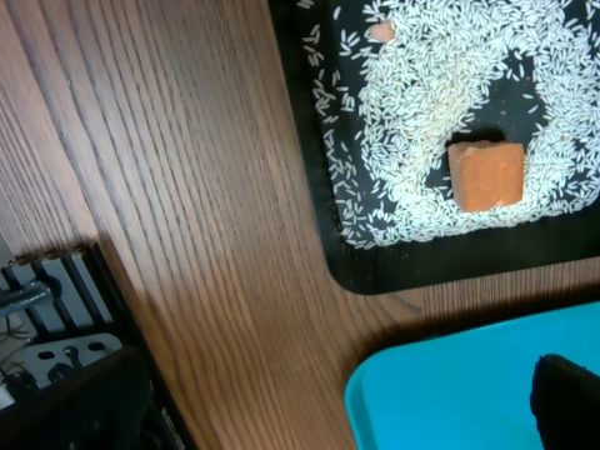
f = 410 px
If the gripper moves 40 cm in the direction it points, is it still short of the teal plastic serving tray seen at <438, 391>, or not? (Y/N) N
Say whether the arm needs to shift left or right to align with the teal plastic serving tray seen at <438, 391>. right
